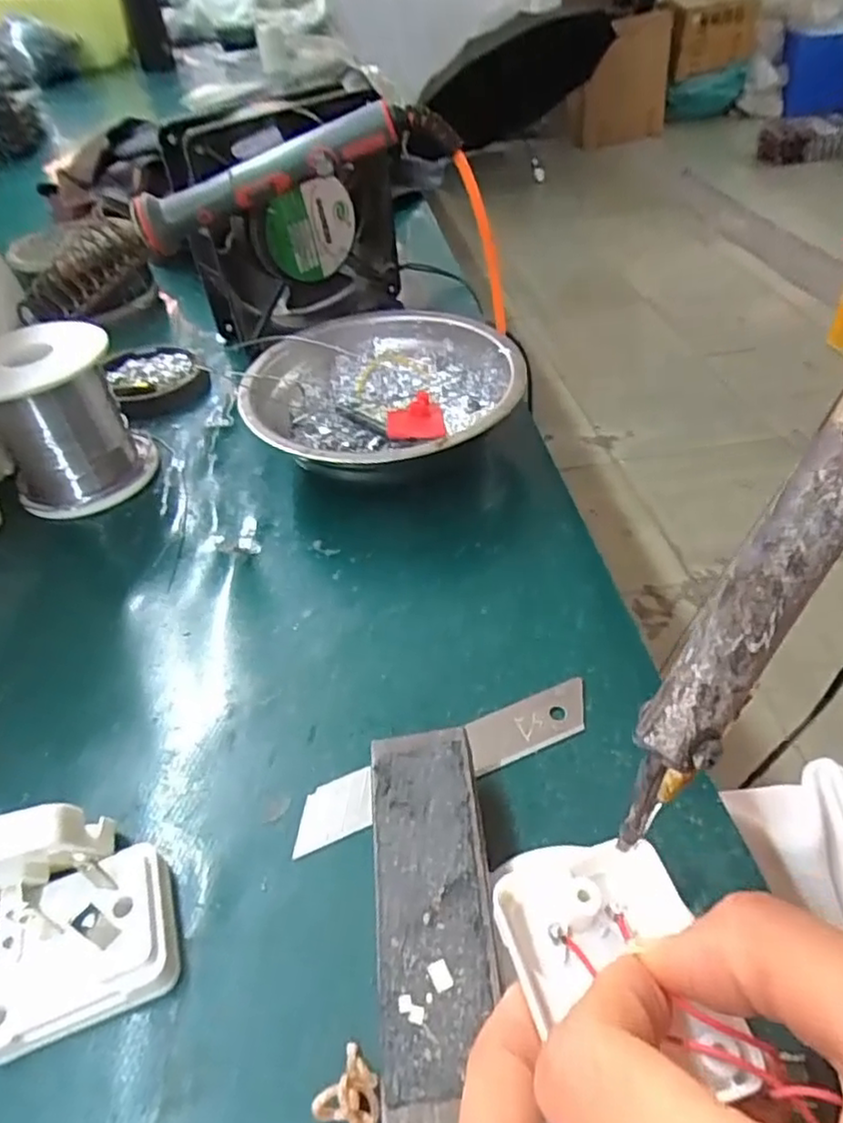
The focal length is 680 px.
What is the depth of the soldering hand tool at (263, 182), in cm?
34.5
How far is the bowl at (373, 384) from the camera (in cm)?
33.2
